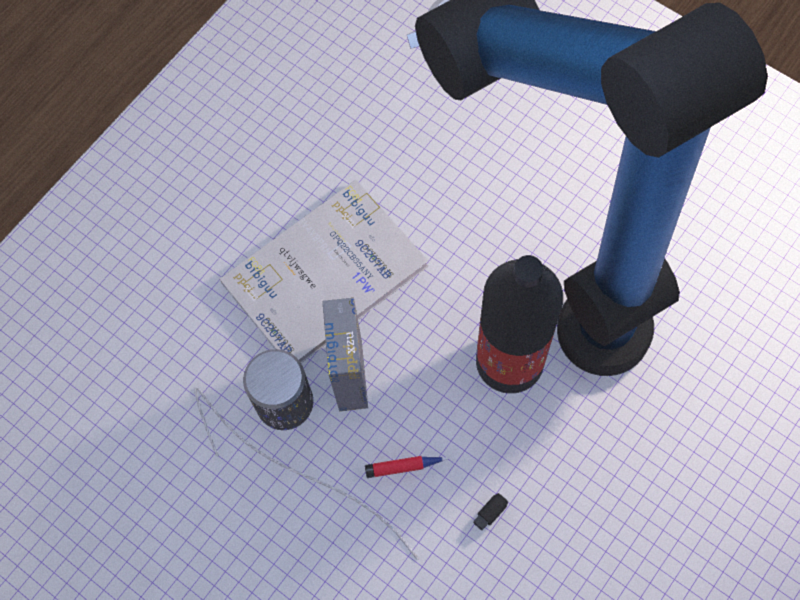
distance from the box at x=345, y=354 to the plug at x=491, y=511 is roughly 0.3 m
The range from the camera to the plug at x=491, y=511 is 1.4 m.
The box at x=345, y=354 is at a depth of 1.3 m.
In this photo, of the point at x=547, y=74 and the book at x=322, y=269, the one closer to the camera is the point at x=547, y=74.
